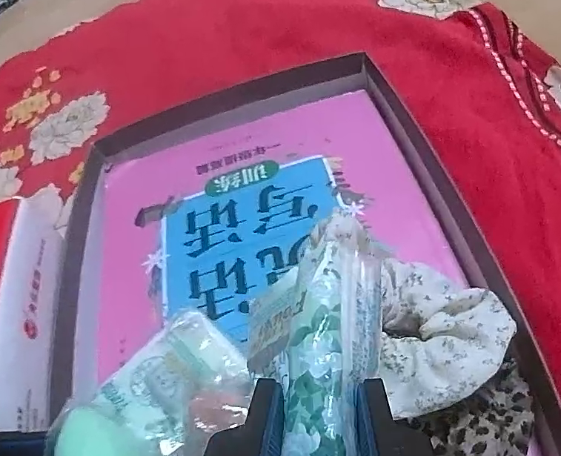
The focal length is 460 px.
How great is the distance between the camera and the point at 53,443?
0.153m

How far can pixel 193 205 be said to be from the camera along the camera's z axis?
0.992 ft

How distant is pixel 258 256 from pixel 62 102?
1.219 ft

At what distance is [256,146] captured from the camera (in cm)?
32.2

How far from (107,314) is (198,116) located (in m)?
0.163

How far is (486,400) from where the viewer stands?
0.154 m

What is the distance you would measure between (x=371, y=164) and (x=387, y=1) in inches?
9.09

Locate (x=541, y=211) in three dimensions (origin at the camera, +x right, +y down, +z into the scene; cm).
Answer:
(14.1, -1.2, 22.0)

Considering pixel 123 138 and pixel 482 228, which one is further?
pixel 123 138

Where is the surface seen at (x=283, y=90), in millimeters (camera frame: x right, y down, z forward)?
(1, -104, 336)

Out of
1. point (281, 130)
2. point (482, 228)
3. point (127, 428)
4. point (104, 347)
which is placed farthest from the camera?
point (281, 130)

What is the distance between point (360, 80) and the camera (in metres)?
0.331

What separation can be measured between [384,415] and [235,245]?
7.24 inches

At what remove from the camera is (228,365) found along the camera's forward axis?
0.642ft

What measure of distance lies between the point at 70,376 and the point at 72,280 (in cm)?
6.4

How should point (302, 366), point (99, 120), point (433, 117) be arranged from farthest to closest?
1. point (99, 120)
2. point (433, 117)
3. point (302, 366)

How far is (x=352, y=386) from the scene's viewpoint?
0.120m

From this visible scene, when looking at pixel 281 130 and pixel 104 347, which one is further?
pixel 281 130

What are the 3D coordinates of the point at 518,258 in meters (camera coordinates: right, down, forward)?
(0.118, 0.013, 0.207)

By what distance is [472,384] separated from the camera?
14.3cm

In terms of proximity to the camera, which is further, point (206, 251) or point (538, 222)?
point (206, 251)

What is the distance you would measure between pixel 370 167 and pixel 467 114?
0.079 m

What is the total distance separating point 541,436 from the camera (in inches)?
5.92
